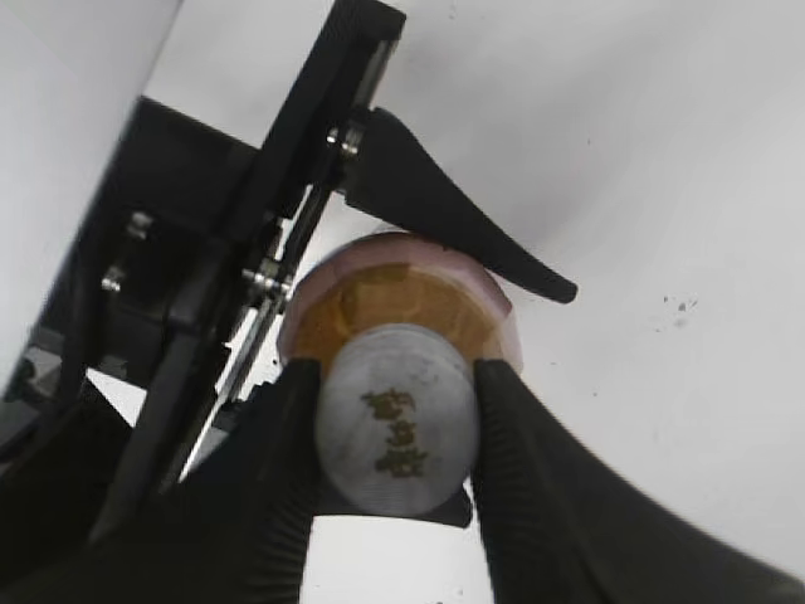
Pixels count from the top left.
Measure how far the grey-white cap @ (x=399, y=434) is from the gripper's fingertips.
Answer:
2.1 centimeters.
